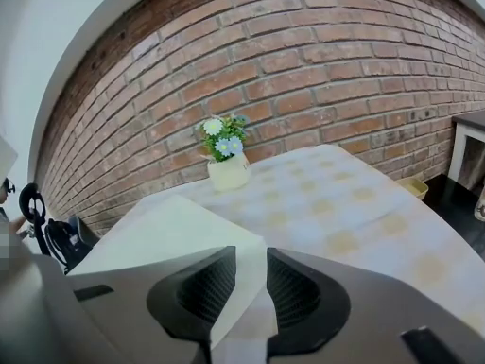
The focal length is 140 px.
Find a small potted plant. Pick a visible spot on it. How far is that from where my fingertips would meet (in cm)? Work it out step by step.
Where the fingertips would meet: pixel (246, 244), depth: about 10.7 cm
Small potted plant: pixel (224, 134), depth: about 30.6 cm
Ahead = object depth - fingertip depth = 30.6 - 10.7 = 19.9 cm
Right of the fingertips: about -6.2 cm
Down from the fingertips: about -14.7 cm
Distance = sqrt(ahead^2 + right^2 + down^2) = sqrt(19.9^2 + (-6.2)^2 + (-14.7)^2) = 25.5 cm
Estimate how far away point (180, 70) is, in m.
0.337
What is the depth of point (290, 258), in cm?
8.6
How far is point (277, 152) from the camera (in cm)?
43.7
